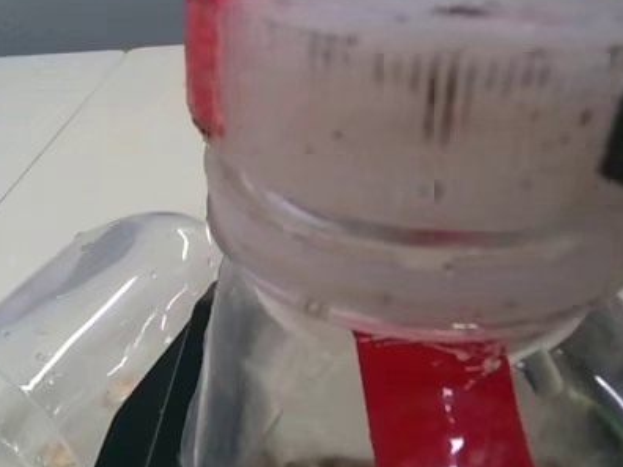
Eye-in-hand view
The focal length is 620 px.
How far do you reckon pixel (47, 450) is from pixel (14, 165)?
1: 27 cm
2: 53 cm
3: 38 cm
1

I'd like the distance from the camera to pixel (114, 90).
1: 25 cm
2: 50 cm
2

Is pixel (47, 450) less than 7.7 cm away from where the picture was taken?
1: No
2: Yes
1

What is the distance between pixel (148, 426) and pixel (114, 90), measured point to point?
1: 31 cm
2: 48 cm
2

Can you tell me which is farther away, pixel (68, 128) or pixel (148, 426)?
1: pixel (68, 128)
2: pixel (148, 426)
1

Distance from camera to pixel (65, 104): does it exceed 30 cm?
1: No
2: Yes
2

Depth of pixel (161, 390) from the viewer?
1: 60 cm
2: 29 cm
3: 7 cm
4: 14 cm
3

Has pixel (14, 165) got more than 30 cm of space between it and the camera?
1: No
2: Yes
2

